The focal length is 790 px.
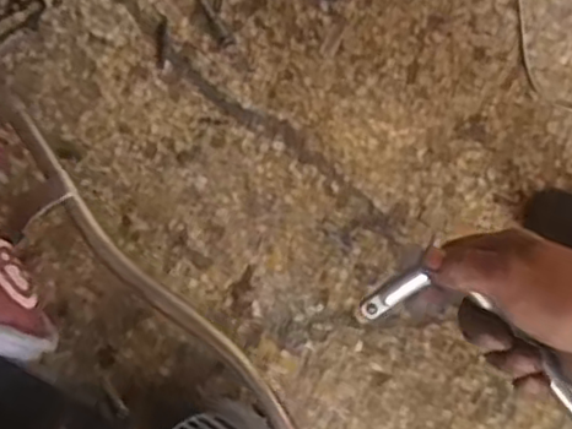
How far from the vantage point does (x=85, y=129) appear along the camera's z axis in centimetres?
105.9

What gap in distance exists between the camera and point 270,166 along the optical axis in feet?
3.381

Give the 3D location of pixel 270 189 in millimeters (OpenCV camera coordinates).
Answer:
(-19, -34, 1026)

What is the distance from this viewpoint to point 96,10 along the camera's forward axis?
42.59 inches

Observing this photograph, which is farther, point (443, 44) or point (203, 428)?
point (443, 44)

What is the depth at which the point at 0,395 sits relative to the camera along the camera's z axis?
64.5 cm

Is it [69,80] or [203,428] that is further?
[69,80]

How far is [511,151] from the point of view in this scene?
3.299ft

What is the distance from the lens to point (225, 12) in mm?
1065

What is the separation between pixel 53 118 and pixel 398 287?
28.33 inches

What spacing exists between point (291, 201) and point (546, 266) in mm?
624

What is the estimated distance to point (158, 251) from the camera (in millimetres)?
1027

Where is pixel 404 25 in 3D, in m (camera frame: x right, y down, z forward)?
(0.161, -0.258, 1.039)

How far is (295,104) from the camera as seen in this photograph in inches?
40.99

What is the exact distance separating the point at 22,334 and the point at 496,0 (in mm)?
752

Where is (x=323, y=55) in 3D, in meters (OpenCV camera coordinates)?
(0.051, -0.216, 1.047)

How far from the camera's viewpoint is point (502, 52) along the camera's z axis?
1.023 m

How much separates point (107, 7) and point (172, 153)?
0.758 ft

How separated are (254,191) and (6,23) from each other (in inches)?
16.55

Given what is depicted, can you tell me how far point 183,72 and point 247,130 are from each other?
0.393 ft
